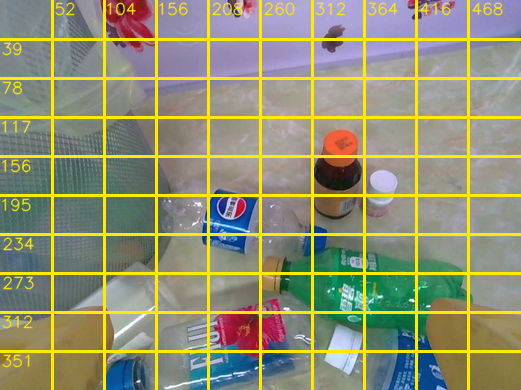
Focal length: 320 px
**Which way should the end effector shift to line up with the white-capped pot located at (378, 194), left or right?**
Right

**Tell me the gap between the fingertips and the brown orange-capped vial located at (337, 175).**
202 mm

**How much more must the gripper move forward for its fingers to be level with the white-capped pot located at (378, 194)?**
200 mm

